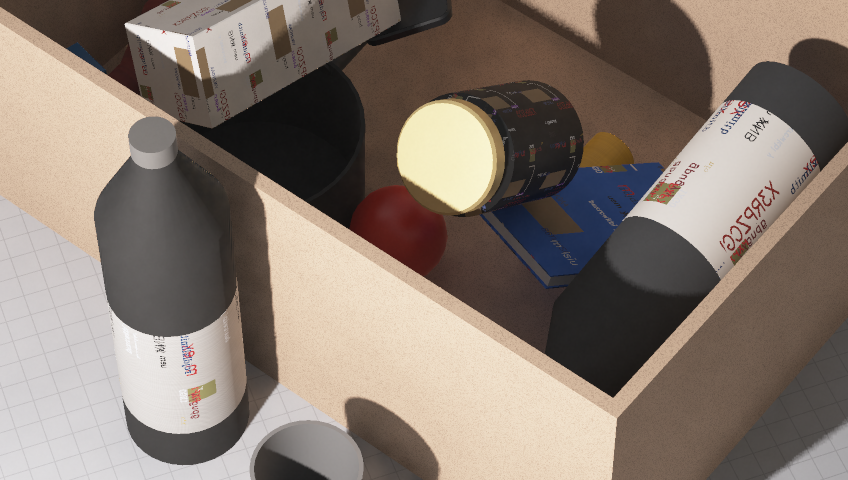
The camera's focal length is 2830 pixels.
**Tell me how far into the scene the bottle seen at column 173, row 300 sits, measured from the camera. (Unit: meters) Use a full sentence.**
The depth at the bottle seen at column 173, row 300 is 1.83 metres.

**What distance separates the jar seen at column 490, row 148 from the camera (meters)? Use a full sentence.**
The jar seen at column 490, row 148 appears at a camera distance of 1.88 metres.

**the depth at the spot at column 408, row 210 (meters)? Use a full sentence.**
Along the camera's viewing axis, the spot at column 408, row 210 is 2.03 metres out.

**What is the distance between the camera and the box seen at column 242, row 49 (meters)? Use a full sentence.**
The range from the camera to the box seen at column 242, row 49 is 1.98 metres.

